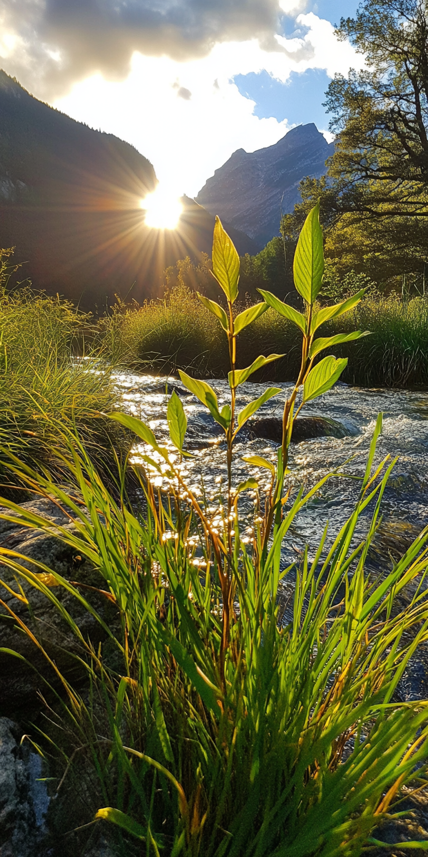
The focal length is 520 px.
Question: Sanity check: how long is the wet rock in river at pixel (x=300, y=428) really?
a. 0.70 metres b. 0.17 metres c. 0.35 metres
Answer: a

